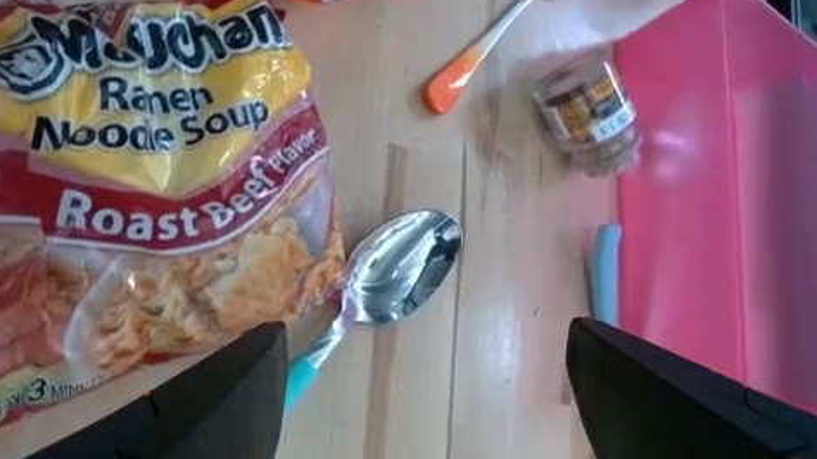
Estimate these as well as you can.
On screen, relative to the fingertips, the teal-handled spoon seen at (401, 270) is higher.
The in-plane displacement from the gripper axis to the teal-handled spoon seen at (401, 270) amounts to 1 cm to the left and 3 cm down.
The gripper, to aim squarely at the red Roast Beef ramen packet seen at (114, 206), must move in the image up.
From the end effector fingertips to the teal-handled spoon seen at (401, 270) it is 11 cm.
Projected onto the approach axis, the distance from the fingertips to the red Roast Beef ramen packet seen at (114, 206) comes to 4 cm.
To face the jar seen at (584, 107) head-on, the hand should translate 9 cm to the right and 3 cm up.
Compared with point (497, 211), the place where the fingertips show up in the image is lower.
